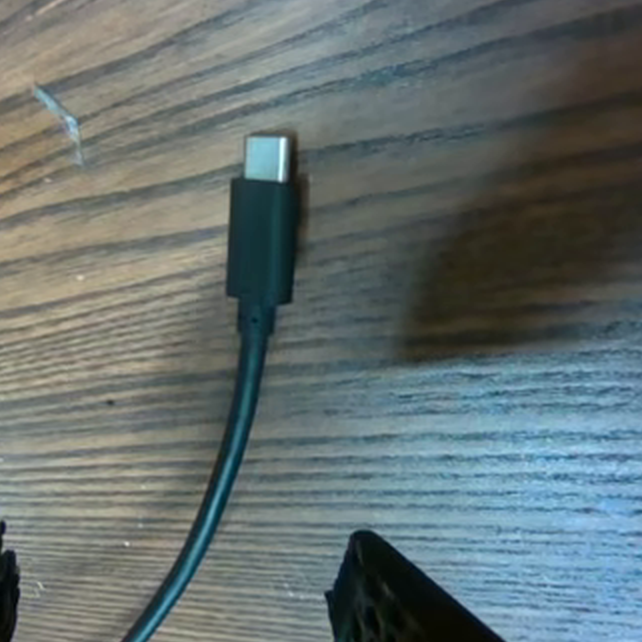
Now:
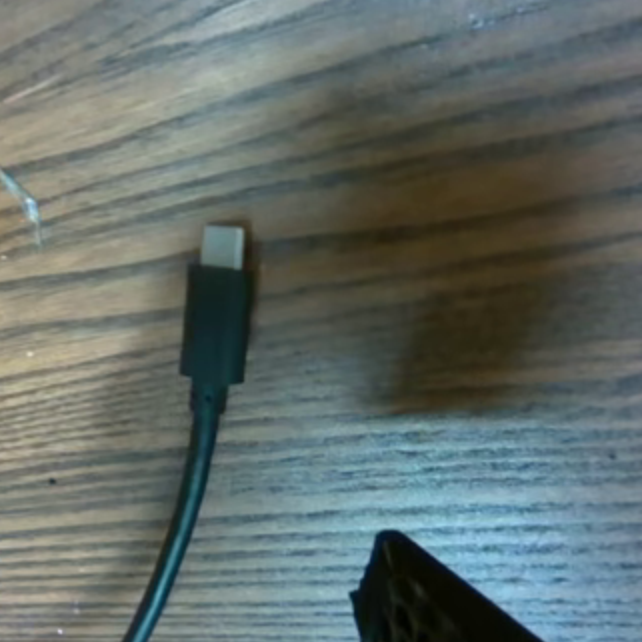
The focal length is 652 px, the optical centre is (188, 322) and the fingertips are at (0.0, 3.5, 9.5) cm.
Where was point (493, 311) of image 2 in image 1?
[571, 219]
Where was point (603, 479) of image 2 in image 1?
out of view
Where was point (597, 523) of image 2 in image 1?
out of view
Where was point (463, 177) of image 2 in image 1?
[538, 63]
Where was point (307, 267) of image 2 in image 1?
[359, 175]
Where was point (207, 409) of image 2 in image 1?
[254, 332]
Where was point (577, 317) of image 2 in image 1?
out of view
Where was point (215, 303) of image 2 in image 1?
[258, 220]
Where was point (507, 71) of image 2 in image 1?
out of view
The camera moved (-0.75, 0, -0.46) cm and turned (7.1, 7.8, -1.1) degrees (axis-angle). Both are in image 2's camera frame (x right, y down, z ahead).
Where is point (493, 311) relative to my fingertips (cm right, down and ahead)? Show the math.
Match in image 1: (571, 219)
Lens distortion: small
With the camera's turn undone = (571, 219) rotated by (-7.1, -7.8, 1.1) degrees = (457, 311)
Shift in x = 457 − 493 = -36 px
Pixels from centre = 457 − 188 = 269 px
Depth = (focal length × move right − pixels from centre × move ahead) / shift = (652 × (-0.75) − 269 × (-0.46)) / (-36) = (-489 − (-123.74)) / (-36) = -365.26 / (-36) = 10.1 cm
Right of the camera = (x − centre x) × depth / focal length = (493 − 188) × 10.1 / 652 = 4.7 cm
Down from the camera = (y − centre y) × depth / focal length = (311 − 322) × 10.1 / 652 = -0.2 cm
From the fingertips = (right, down, depth) − fingertips = (4.7, -0.2, 10.1) − (0.0, 3.5, 9.5) = (4.7, -3.7, 0.6) cm
Would the fingertips close on that exact spot? no
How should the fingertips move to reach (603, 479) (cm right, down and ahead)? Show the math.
Match in image 1: out of view, so can't triangulate
Depth ≈ 10.8 cm
Right of the camera = (x − centre x) × depth / focal length = (603 − 188) × 10.8 / 652 = 6.9 cm
Down from the camera = (y − centre y) × depth / focal length = (479 − 322) × 10.8 / 652 = 2.6 cm
From the fingertips = (right, down, depth) − fingertips = (6.9, 2.6, 10.8) − (0.0, 3.5, 9.5) = (6.9, -0.9, 1.3) cm
Would the fingertips close on that exact spot? no
